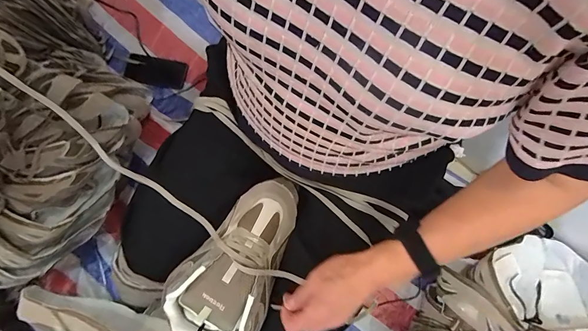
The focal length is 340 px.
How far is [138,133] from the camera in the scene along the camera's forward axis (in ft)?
2.711

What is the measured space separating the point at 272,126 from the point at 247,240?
0.174 metres

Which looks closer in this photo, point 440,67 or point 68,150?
point 440,67

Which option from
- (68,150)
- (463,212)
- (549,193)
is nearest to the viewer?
(549,193)

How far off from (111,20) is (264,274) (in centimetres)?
85.3

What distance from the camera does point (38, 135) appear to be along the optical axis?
60.8 cm

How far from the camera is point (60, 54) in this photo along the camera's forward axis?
76.0cm

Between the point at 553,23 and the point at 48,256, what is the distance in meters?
0.810

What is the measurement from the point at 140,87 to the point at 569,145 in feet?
2.771

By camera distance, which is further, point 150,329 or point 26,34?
point 26,34

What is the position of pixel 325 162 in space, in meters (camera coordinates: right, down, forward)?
(0.039, -0.003, 0.413)

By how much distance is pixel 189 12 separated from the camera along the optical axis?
0.942 m

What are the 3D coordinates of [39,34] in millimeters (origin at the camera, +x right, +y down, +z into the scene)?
(-535, -274, 713)

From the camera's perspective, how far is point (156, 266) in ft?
1.579

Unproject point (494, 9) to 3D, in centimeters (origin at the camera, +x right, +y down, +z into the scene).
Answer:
(10.4, -8.1, 18.0)

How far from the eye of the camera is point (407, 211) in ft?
1.607

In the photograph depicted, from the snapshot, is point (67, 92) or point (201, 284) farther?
point (67, 92)

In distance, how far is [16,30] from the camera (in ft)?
2.187

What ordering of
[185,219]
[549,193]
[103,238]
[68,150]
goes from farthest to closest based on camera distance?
[103,238]
[68,150]
[185,219]
[549,193]

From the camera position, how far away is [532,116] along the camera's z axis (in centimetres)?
25.1

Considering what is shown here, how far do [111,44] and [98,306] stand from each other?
2.373 feet

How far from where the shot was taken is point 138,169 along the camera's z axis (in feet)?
2.747

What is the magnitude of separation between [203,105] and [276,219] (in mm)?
202
